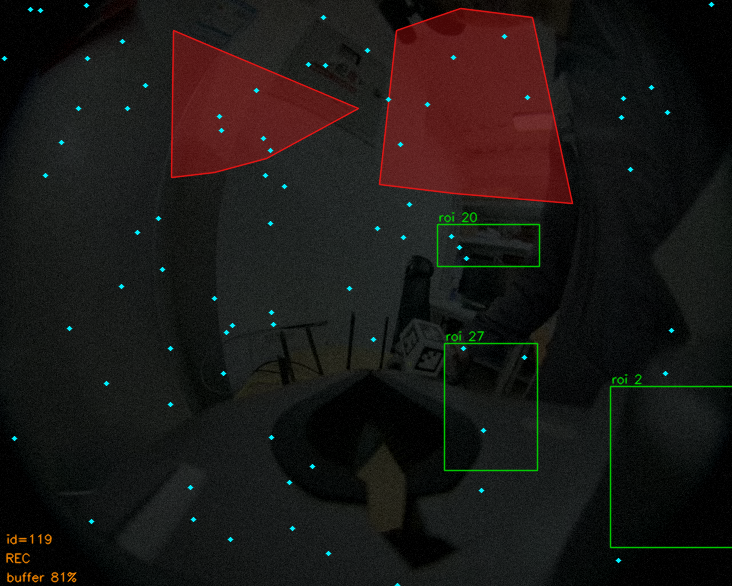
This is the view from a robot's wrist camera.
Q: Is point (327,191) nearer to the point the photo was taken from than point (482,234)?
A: yes
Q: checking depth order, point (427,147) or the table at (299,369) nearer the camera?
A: the table at (299,369)
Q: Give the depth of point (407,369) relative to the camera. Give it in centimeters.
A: ~29 centimeters
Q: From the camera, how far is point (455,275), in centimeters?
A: ~141 centimeters
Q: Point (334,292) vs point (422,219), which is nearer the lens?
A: point (334,292)
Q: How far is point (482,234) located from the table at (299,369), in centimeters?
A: ~166 centimeters
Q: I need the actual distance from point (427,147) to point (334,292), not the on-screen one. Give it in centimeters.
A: ~124 centimeters
